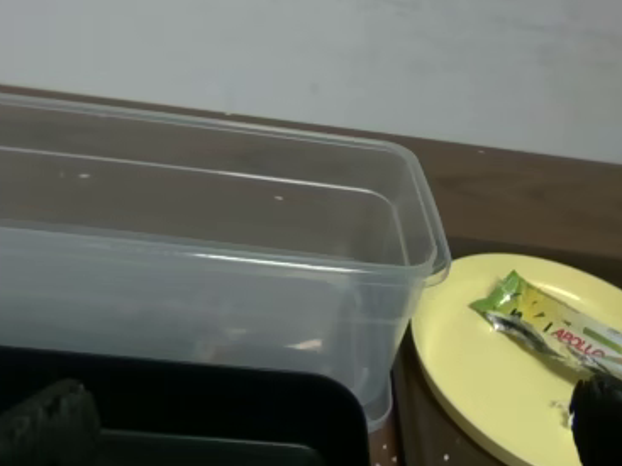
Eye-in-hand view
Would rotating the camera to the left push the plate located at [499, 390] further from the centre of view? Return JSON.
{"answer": "yes"}
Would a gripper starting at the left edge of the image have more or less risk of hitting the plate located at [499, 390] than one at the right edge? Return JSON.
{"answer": "less"}
